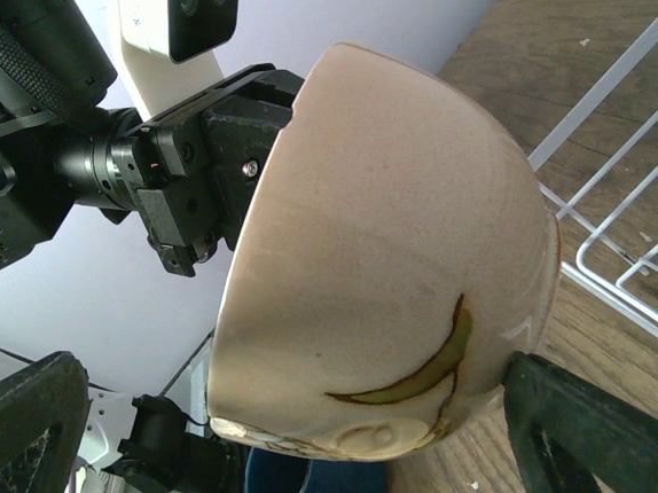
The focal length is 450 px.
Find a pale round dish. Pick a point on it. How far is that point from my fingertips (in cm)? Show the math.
Where the fingertips would meet: pixel (296, 379), depth ≈ 9.5 cm
Pale round dish: pixel (397, 263), depth ≈ 8.4 cm
Forward = object depth - fingertip depth = 8.4 - 9.5 = -1.1 cm
Right of the fingertips ≈ 1.9 cm
Down from the fingertips ≈ -2.6 cm
Distance = sqrt(forward^2 + right^2 + down^2) = sqrt((-1.1)^2 + 1.9^2 + (-2.6)^2) = 3.4 cm
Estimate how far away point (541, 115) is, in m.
0.430
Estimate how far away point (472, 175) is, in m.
0.089
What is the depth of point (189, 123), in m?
0.166
